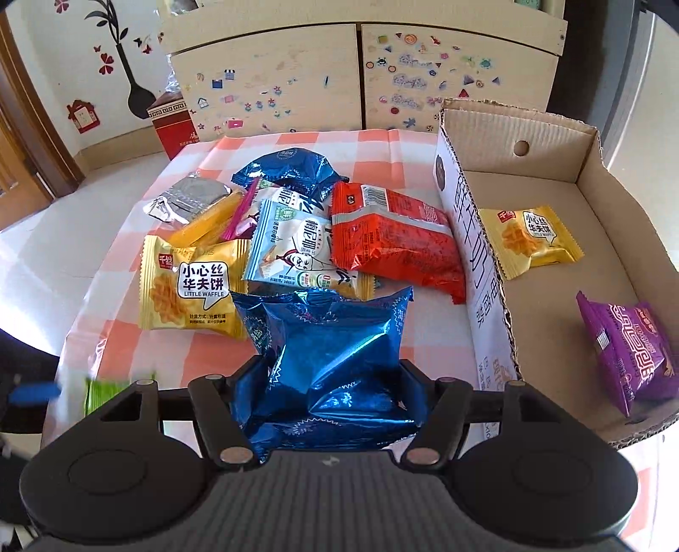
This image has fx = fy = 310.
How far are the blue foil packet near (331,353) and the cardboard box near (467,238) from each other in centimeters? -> 14.3
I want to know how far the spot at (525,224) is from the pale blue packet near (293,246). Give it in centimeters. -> 18.6
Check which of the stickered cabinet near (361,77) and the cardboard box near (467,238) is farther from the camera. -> stickered cabinet
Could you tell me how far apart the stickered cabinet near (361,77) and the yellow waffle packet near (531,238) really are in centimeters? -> 28.9
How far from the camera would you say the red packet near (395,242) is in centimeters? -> 20.2
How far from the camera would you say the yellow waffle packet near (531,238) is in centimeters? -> 21.1
